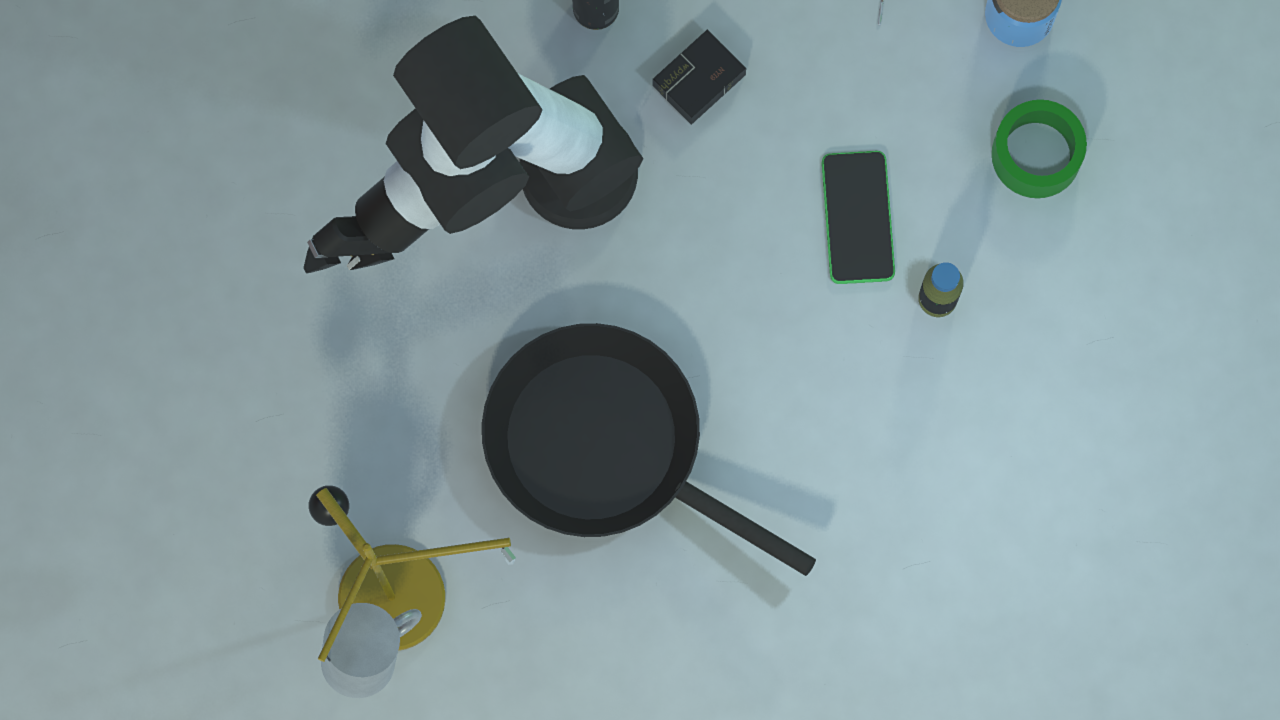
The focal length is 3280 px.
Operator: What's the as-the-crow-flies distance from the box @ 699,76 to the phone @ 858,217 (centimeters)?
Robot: 24 cm
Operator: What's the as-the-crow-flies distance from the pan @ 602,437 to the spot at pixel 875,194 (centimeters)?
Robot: 41 cm
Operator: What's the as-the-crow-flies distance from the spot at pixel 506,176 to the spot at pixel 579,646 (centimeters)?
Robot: 59 cm
